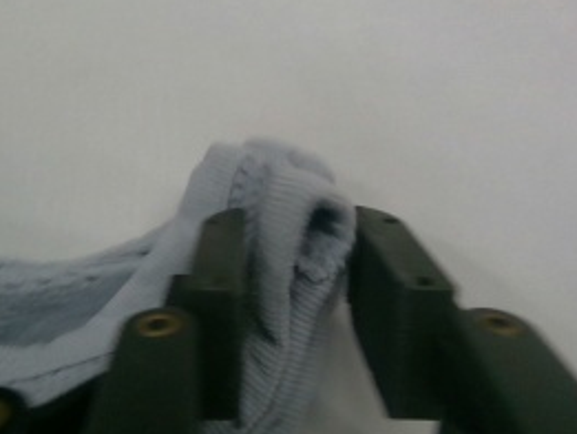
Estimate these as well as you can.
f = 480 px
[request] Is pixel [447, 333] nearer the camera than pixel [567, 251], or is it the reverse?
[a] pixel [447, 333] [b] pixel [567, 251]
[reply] a
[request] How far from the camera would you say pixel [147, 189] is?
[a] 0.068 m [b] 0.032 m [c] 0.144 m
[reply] c
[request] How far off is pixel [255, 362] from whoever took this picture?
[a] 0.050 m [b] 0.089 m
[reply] b
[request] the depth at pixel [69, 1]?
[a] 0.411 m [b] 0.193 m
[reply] b
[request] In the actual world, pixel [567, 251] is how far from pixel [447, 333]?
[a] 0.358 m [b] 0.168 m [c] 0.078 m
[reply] c
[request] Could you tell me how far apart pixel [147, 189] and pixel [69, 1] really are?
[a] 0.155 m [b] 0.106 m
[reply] b
